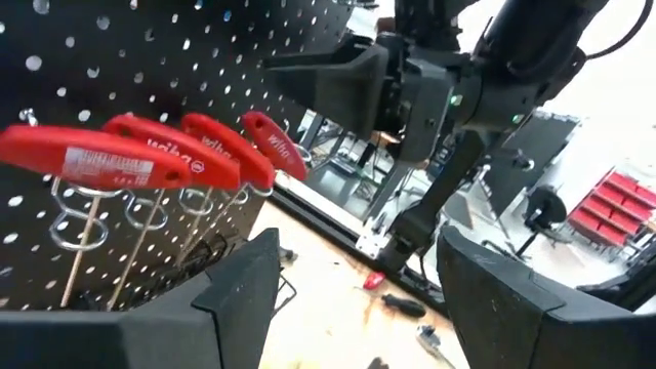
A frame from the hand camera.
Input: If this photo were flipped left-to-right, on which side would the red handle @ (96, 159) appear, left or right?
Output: right
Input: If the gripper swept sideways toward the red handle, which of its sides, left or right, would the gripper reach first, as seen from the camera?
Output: right
